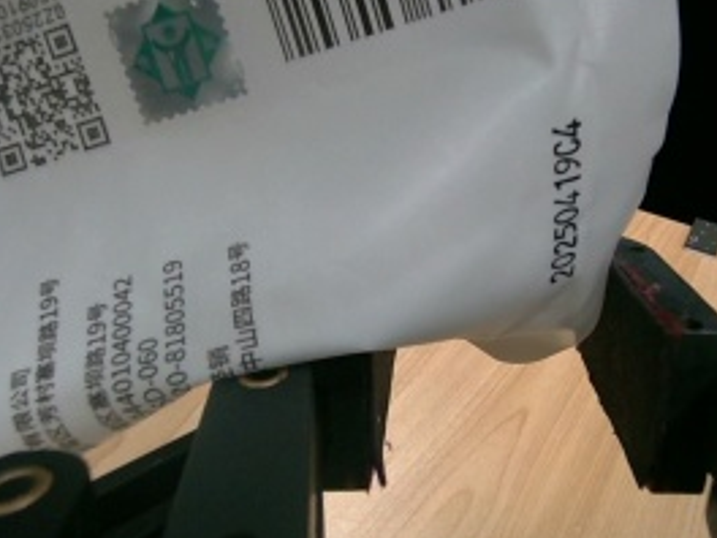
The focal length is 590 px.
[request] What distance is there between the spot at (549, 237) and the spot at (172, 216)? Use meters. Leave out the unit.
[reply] 0.046
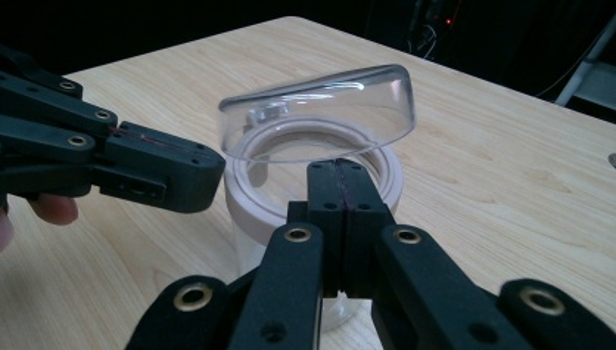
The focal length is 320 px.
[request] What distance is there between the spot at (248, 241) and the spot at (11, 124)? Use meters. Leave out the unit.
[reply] 0.082
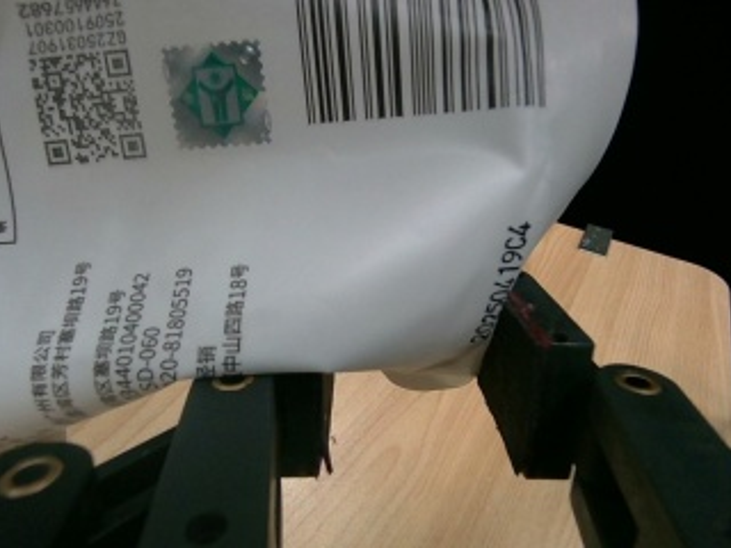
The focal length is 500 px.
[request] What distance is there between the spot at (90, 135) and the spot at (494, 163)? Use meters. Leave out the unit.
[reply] 0.053
